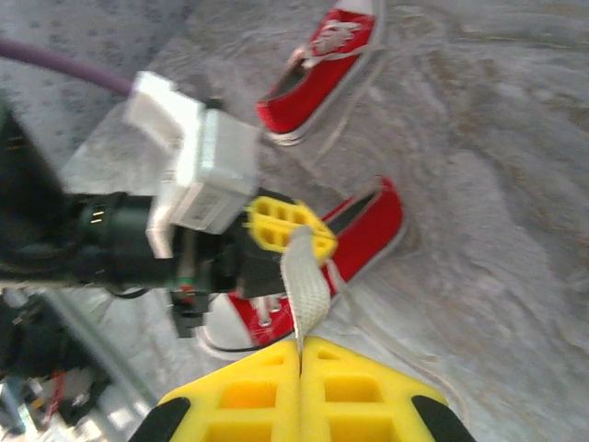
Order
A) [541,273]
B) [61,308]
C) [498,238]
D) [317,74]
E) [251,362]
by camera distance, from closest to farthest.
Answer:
[251,362] < [541,273] < [498,238] < [317,74] < [61,308]

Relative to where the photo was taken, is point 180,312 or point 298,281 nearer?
point 298,281

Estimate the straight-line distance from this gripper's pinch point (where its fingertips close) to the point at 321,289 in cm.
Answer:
1.9

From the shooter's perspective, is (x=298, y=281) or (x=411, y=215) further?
(x=411, y=215)

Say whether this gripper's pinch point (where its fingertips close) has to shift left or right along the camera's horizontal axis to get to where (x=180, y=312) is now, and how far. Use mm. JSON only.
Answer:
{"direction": "left", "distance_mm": 64}

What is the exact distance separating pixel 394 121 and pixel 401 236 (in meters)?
0.152

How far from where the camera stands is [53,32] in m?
0.579

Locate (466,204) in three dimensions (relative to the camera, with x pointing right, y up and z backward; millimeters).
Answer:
(177, 17, -372)

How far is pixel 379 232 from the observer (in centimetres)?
34.2

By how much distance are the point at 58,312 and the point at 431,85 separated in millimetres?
576

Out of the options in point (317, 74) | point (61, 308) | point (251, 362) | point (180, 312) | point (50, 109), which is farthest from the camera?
point (50, 109)

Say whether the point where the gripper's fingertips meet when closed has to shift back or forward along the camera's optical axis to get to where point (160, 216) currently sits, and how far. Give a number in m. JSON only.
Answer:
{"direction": "forward", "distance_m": 0.078}

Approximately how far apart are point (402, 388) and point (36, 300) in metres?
0.574

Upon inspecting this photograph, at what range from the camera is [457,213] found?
1.220 ft

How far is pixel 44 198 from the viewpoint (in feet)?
0.544

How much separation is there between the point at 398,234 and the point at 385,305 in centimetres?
7.6

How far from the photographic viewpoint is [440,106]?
429mm

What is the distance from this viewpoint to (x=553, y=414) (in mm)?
284

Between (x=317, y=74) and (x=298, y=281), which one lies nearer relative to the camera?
(x=298, y=281)

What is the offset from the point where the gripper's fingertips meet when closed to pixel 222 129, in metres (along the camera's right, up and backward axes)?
(-0.032, 0.075, -0.060)

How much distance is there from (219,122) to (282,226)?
0.082m

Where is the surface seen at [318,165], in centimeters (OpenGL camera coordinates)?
(2.9, 7.0, -45.1)

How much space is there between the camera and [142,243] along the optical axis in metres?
0.196

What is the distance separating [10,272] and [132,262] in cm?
6.0

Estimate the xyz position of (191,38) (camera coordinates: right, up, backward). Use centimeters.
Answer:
(-19.0, 33.5, -65.3)

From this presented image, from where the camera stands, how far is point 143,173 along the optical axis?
21.65 inches

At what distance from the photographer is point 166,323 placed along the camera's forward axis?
0.432 m
